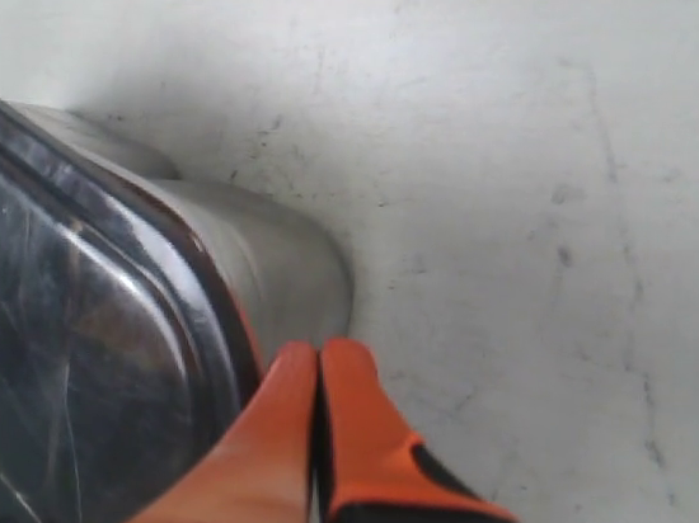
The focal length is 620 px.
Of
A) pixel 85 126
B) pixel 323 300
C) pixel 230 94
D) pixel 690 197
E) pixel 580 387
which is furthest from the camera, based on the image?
pixel 85 126

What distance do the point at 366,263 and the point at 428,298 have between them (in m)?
0.02

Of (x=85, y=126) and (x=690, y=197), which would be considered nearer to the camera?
(x=690, y=197)

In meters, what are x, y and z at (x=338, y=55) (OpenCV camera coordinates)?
(-0.003, -0.062, 0.184)

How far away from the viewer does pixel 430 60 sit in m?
0.17

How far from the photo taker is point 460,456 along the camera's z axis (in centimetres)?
18.1

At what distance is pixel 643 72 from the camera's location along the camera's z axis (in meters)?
0.14

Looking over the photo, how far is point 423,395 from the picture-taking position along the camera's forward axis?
185 mm

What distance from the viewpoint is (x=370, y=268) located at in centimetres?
18.9

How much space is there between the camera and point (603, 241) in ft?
0.49

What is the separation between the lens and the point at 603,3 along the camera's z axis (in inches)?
5.52

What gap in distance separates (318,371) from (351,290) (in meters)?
0.09

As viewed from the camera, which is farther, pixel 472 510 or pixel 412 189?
pixel 412 189

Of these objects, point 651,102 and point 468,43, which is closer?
point 651,102

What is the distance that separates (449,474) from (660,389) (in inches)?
3.56

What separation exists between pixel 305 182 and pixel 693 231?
0.11m

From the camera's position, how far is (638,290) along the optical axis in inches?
5.75

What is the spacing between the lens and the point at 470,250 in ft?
0.55

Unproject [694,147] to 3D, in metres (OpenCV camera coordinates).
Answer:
(0.073, -0.024, 0.135)

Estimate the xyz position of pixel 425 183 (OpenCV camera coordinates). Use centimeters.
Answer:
(2.1, -2.2, 17.4)

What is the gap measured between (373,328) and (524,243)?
55 millimetres

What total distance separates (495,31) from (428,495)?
12.1 cm

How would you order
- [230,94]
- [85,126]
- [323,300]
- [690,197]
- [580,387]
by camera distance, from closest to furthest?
[690,197], [580,387], [323,300], [230,94], [85,126]
